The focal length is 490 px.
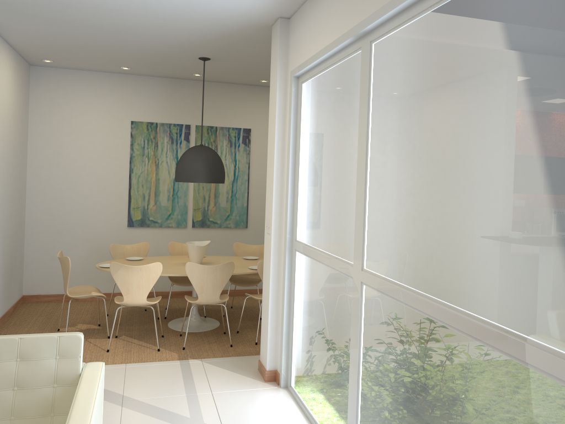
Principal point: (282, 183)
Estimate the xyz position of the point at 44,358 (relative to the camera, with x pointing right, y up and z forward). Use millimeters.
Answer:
(-1210, -890, 2488)

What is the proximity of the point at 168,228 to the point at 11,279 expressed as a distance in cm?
207

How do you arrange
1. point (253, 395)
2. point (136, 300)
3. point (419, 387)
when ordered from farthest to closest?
1. point (136, 300)
2. point (253, 395)
3. point (419, 387)

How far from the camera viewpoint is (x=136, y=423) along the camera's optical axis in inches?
137

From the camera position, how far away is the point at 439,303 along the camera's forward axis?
6.91ft

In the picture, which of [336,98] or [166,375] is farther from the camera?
[166,375]

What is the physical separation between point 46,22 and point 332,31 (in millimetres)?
2991

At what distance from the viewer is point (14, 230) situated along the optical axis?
6014 millimetres

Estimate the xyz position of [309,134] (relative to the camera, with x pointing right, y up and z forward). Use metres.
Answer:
(0.21, 0.39, 3.87)

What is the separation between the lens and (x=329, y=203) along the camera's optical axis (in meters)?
3.40

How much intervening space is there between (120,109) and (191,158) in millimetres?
1907

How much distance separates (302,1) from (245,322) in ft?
12.7

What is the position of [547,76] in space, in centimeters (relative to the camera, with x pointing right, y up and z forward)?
(86, 35, 159)

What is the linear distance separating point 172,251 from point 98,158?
170cm

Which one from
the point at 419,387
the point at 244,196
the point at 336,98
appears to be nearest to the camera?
the point at 419,387

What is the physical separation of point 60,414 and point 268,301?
2.11m

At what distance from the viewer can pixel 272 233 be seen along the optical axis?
4277 mm

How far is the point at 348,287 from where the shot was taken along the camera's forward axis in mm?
3039

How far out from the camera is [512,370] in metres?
1.69

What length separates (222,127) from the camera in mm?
7253

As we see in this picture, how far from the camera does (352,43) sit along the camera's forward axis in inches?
121

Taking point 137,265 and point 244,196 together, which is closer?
point 137,265
